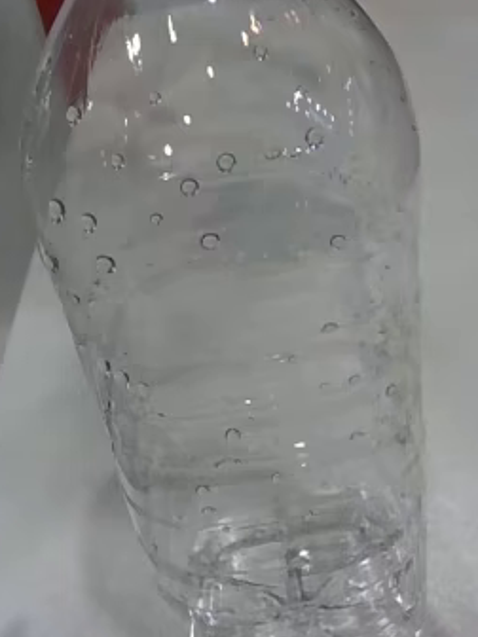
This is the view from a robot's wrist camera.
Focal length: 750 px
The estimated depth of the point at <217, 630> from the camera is 0.152 meters.
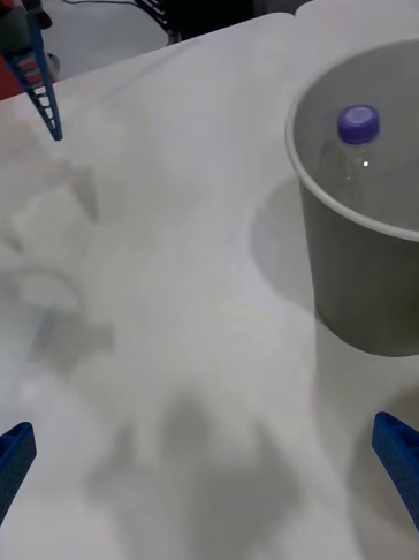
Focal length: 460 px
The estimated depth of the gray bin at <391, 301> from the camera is 0.349 meters.
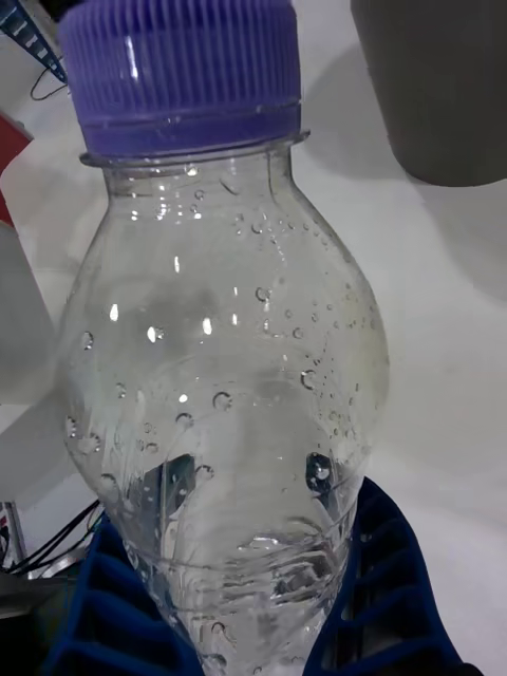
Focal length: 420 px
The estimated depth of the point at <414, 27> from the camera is 0.258 meters.
